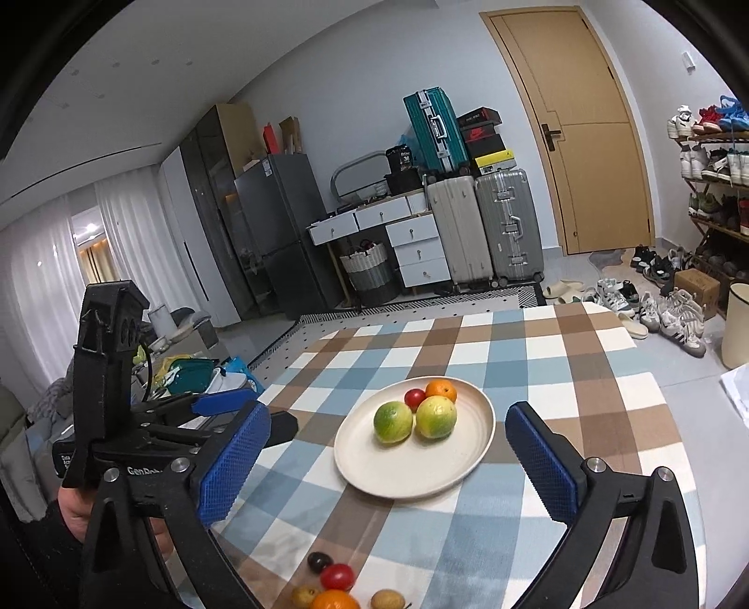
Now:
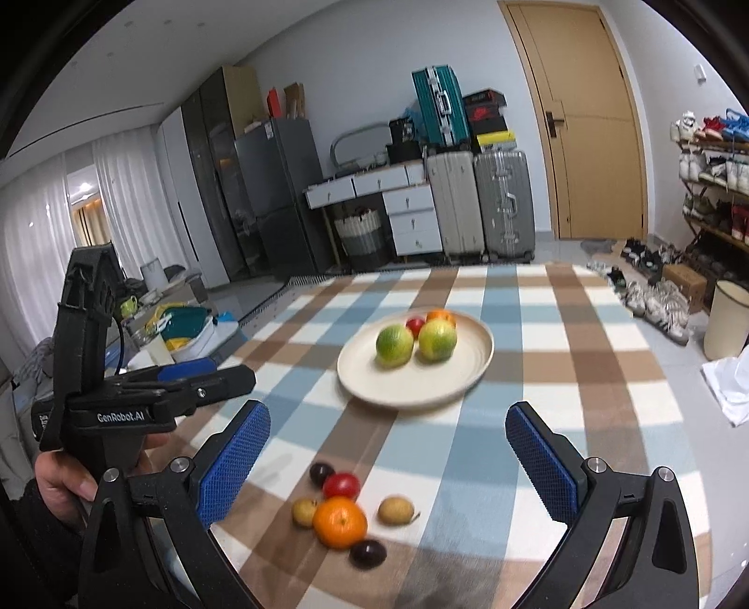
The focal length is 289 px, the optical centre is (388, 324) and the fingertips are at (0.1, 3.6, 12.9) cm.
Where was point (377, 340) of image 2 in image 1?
[375, 418]
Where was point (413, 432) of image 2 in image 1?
[409, 519]
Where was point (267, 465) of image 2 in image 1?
[270, 545]
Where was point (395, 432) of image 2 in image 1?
[392, 520]
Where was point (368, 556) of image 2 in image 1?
out of view
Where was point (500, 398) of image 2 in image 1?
[501, 481]
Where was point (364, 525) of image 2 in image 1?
out of view
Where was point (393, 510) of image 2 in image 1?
[384, 604]
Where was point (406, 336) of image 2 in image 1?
[404, 413]
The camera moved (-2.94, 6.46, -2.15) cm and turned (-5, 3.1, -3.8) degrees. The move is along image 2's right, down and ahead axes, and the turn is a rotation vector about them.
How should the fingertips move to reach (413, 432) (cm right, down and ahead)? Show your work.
Match in image 1: (409, 519)
Lens distortion: too large to triangulate
Estimated depth ≈ 27.3 cm
Right of the camera ≈ 2.5 cm
Down from the camera ≈ 10.7 cm
Offset = (right, down, depth) - fingertips = (2.5, 10.7, 27.3) - (0.1, 3.6, 12.9) = (2.4, 7.1, 14.4) cm
Is that point where the fingertips would close? no
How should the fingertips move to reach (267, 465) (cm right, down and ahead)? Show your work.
Match in image 1: (270, 545)
Lens distortion: too large to triangulate
Estimated depth ≈ 26.4 cm
Right of the camera ≈ -13.0 cm
Down from the camera ≈ 15.1 cm
Offset = (right, down, depth) - fingertips = (-13.0, 15.1, 26.4) - (0.1, 3.6, 12.9) = (-13.1, 11.5, 13.5) cm
Is that point where the fingertips would close? no
